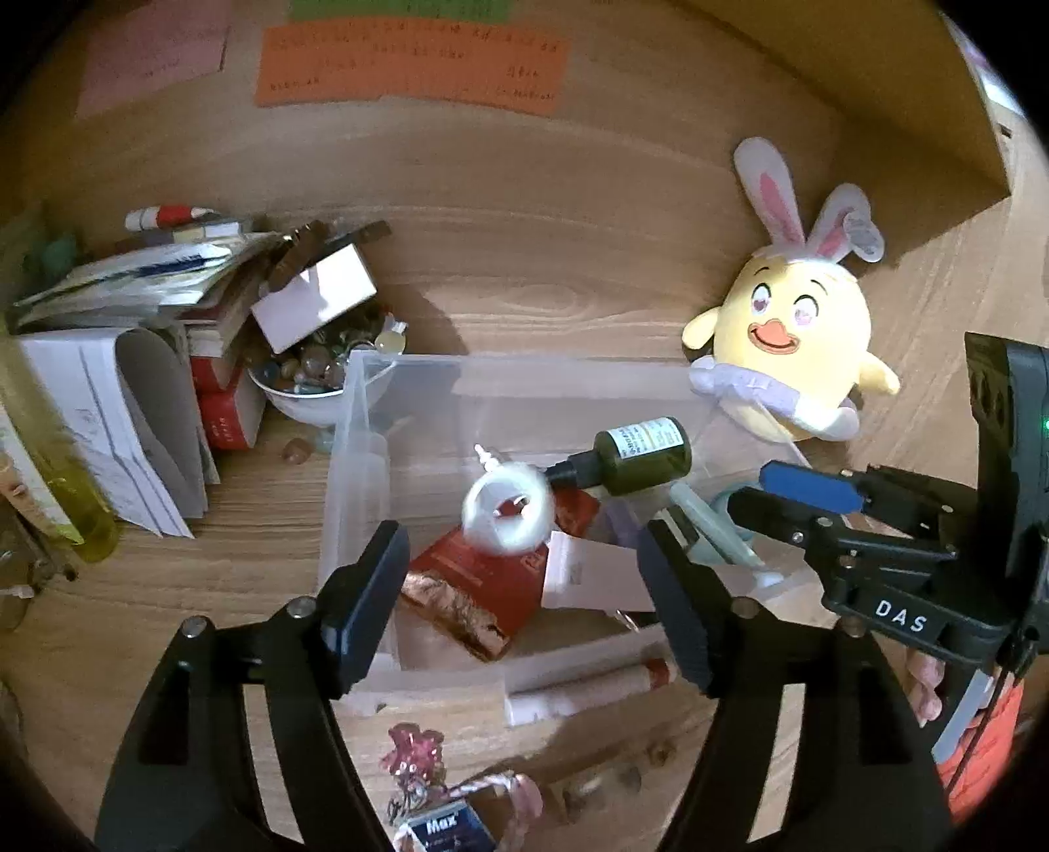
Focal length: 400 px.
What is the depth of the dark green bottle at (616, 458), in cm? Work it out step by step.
Actual size ~ 3.9 cm
Opposite edges: (610, 429), (625, 493)
Size in pixels = sqrt((625 - 610)**2 + (493 - 429)**2) = 66 px
Depth = focal length * actual size / size in pixels = 400 * 3.9 / 66 = 23.6 cm
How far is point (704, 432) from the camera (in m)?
0.301
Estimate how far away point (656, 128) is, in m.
0.243
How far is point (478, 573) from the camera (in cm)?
17.0
